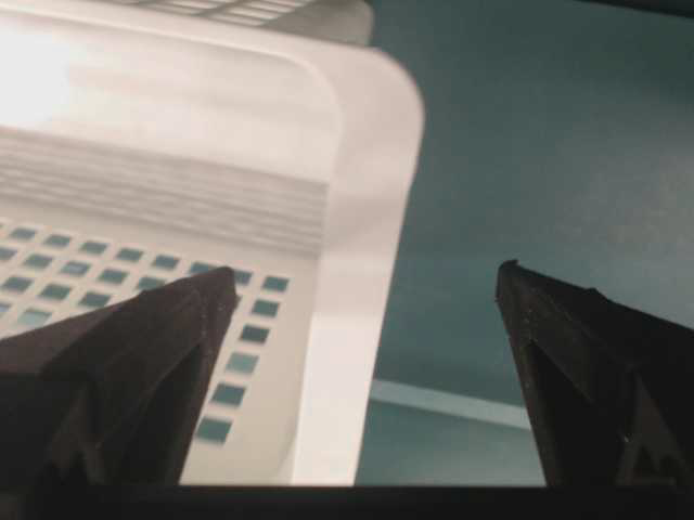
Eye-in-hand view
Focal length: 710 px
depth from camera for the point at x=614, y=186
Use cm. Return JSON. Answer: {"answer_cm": 26.2}
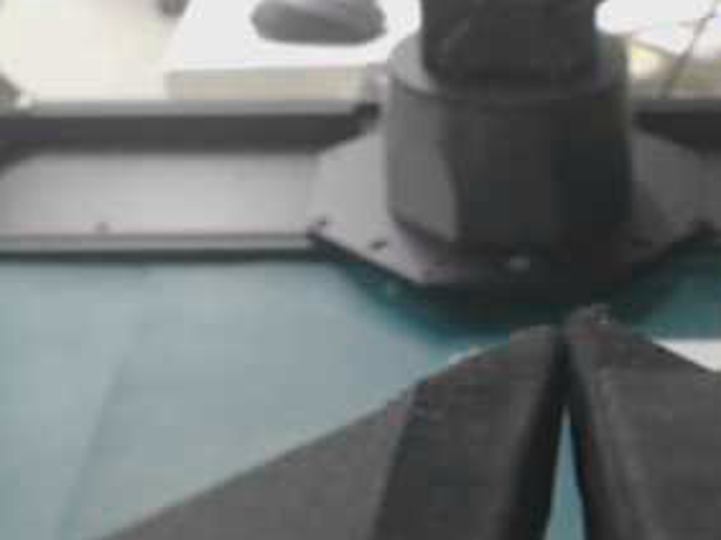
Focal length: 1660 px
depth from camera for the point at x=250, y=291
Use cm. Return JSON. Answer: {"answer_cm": 76.4}
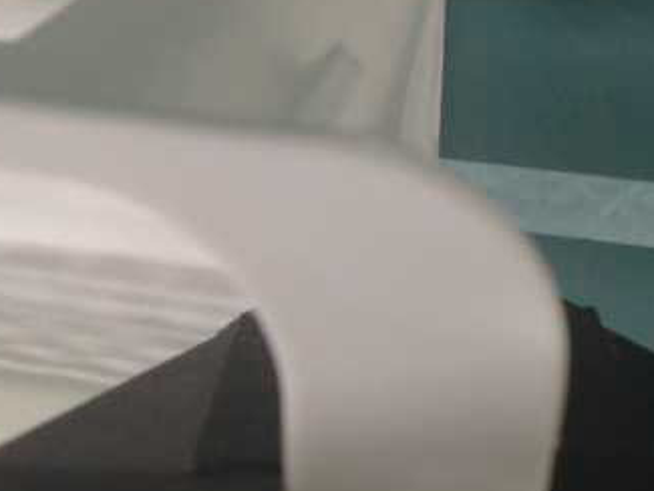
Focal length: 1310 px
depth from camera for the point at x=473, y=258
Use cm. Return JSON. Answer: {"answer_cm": 8.4}
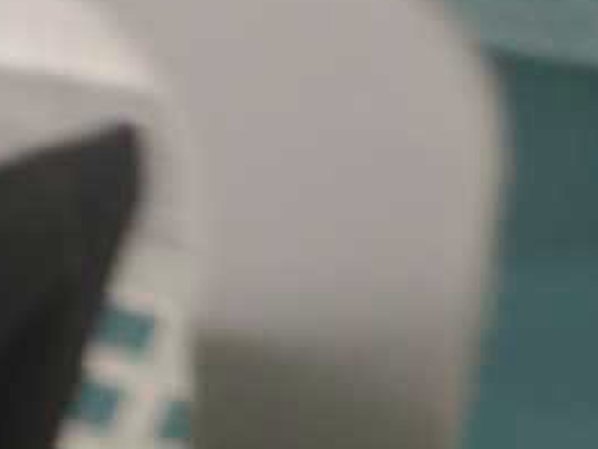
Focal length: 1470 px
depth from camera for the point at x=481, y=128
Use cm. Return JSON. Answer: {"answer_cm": 7.6}
